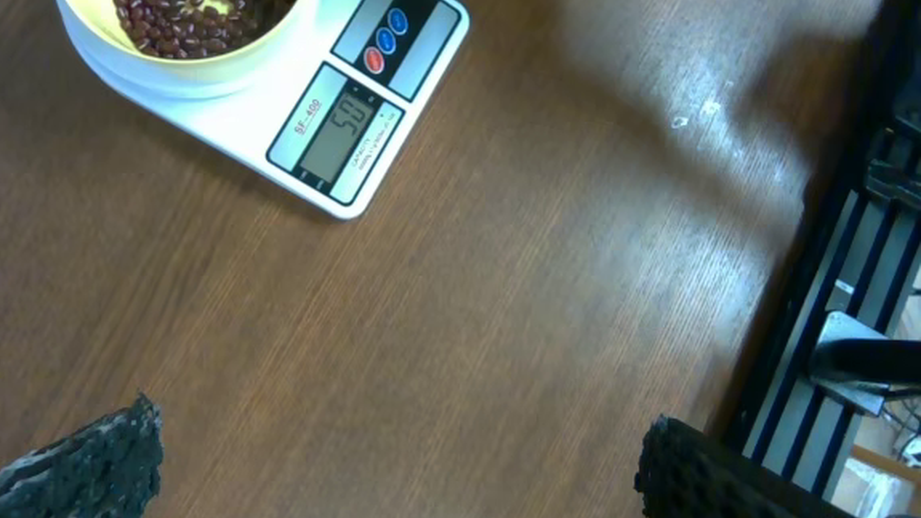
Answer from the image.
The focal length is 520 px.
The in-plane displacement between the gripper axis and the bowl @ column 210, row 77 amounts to 10.1 centimetres to the left and 3.8 centimetres up.
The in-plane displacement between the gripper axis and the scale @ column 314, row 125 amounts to 5.4 centimetres to the left and 0.9 centimetres up.
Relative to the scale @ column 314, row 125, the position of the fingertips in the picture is lower.
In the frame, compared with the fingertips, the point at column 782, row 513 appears lower.
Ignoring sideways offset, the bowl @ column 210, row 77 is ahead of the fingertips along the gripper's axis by 20.7 centimetres.
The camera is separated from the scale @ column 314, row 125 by 29.7 centimetres.
